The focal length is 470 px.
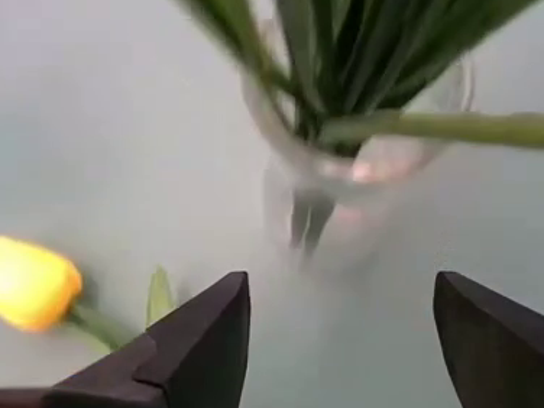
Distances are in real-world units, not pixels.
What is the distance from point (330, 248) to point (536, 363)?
0.162 m

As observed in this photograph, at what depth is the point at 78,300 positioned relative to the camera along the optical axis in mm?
225

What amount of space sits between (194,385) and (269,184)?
0.171 m

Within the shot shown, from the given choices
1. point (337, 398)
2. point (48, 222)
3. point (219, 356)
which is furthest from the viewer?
point (48, 222)

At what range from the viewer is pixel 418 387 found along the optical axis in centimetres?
21.1

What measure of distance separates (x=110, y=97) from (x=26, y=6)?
0.073 meters

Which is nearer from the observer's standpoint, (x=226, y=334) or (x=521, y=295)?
(x=226, y=334)

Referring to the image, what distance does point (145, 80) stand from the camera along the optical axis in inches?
9.88

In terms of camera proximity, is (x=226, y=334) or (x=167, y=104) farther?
(x=167, y=104)

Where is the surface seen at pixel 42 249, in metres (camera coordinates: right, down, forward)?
(-0.101, 0.020, 0.212)

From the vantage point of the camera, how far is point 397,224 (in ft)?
0.749

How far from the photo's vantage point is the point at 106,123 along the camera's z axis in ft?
0.807

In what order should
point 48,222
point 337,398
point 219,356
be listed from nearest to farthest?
point 219,356, point 337,398, point 48,222

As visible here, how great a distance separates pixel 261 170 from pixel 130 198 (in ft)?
0.216

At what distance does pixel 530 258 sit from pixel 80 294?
0.716 ft

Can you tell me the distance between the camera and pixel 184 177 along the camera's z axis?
0.238 m

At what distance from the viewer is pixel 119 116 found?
0.247 metres

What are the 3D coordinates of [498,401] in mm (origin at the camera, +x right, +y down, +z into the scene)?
(38, 33, 76)

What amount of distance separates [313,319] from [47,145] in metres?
0.159

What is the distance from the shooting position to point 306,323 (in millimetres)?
219

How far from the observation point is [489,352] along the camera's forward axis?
3.08 inches

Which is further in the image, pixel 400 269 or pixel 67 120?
pixel 67 120

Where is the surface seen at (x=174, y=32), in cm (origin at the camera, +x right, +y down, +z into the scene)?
(-5.2, -9.2, 25.7)
